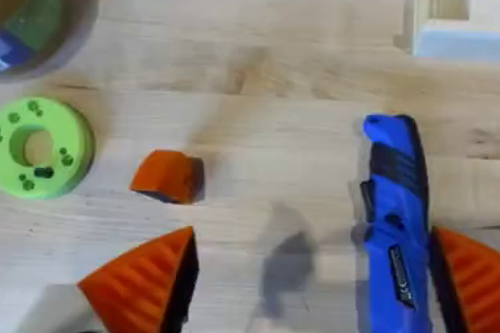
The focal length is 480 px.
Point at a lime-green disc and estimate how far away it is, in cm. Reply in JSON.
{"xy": [31, 115], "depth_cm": 41.3}
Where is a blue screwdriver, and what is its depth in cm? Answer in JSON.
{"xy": [396, 188], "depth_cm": 38.2}
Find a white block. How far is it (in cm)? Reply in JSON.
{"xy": [484, 21], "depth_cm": 37.9}
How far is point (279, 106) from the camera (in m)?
0.43
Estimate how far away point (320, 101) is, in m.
0.43
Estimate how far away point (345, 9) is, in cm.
43.6
